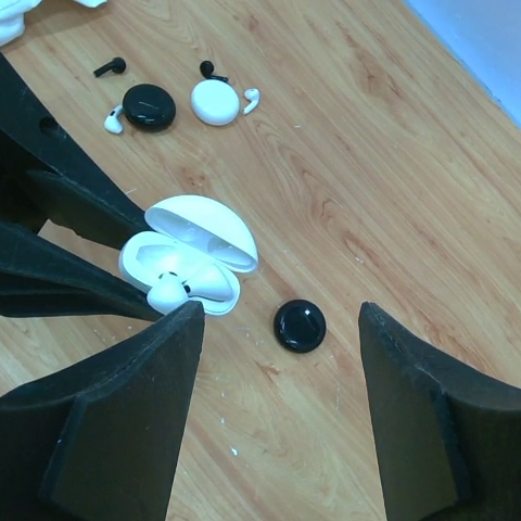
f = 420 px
Operator: Which way, up or down in the image, would the white earbud at [252, 94] have to slide to end up at the black disc at [297, 322]?
Robot: down
Operator: In the frame, are the gripper jaws left or right of the white earbud at [252, 94]?
Robot: right
Operator: Horizontally in the photo, is the path from the small black earbud at [206, 65] to the black disc at [297, 322] to the right or to the left?
Robot: right
Operator: moving the gripper 90 cm forward: do the fingertips end up past the small black earbud at [206, 65]? Yes or no?
Robot: yes
Operator: To be placed on the black disc at [297, 322], does the small black earbud at [206, 65] have to go down or up in the frame?
Robot: down
